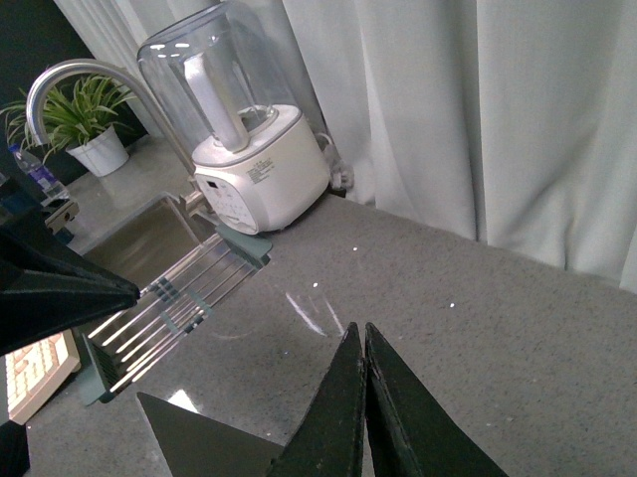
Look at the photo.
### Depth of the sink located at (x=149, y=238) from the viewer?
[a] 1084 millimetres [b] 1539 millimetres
a

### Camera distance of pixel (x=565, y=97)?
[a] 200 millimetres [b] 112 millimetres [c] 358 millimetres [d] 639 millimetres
c

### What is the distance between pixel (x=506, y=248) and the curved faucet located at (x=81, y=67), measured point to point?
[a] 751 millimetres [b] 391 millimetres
a

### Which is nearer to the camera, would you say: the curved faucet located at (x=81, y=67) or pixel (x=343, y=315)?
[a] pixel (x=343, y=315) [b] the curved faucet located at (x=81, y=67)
a

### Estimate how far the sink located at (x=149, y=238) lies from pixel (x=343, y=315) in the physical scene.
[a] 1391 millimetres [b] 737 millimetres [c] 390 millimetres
b

